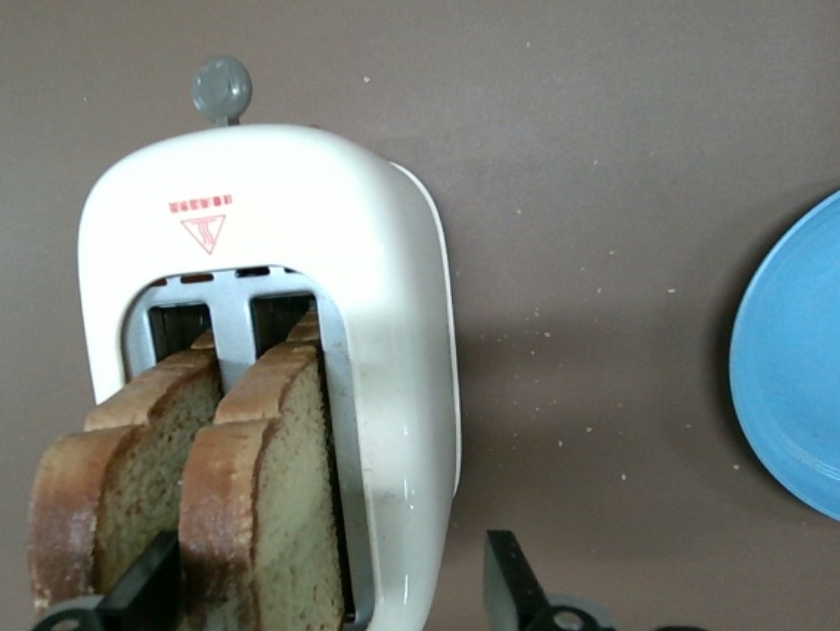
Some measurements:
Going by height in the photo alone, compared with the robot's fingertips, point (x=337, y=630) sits lower.
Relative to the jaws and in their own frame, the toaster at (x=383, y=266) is 1 centimetre to the right, 8 centimetres up and 4 centimetres forward.
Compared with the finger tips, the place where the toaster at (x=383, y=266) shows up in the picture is higher.
